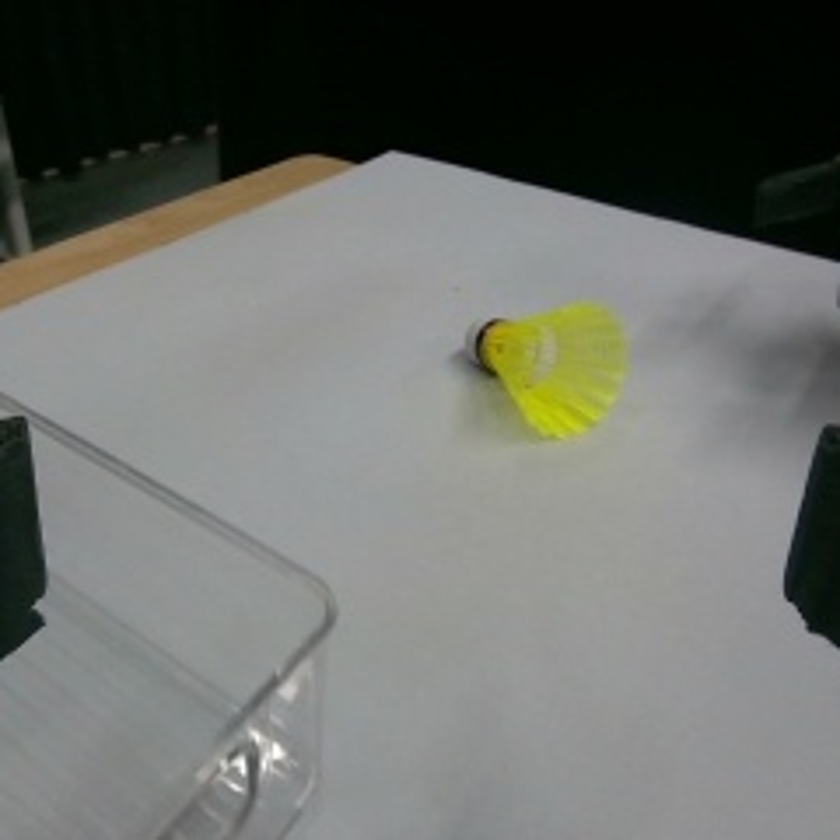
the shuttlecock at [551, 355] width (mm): 61
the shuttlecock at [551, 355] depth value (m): 0.376
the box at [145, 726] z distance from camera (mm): 234
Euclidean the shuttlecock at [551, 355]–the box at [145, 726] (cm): 25.1
